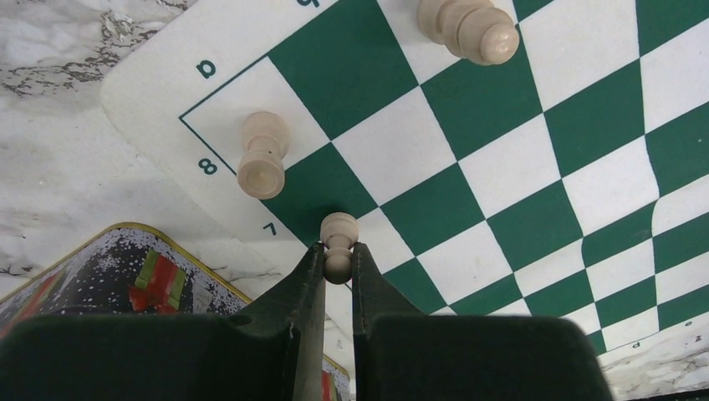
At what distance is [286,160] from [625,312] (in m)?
0.240

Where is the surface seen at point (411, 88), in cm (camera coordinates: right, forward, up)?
(1.9, 12.6, 4.1)

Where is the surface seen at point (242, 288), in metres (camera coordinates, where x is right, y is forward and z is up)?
(-0.055, 0.172, -0.040)

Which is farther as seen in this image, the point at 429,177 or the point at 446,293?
the point at 446,293

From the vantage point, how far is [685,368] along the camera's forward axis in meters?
0.305

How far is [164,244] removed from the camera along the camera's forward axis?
0.146 meters

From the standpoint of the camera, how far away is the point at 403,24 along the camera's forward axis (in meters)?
0.113

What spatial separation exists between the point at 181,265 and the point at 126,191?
3.6cm

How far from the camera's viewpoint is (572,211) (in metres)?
0.172

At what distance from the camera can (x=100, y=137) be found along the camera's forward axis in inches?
4.79

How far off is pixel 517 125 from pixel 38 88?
0.536ft

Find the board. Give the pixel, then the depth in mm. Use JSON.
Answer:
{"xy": [502, 159], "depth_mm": 148}

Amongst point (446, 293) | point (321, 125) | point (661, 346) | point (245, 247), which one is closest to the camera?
point (321, 125)

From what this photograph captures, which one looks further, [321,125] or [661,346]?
[661,346]

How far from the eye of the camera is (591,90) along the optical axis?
13.6 cm

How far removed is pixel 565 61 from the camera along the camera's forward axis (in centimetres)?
12.8

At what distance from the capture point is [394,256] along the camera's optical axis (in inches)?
6.78

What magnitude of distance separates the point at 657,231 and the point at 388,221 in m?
0.149
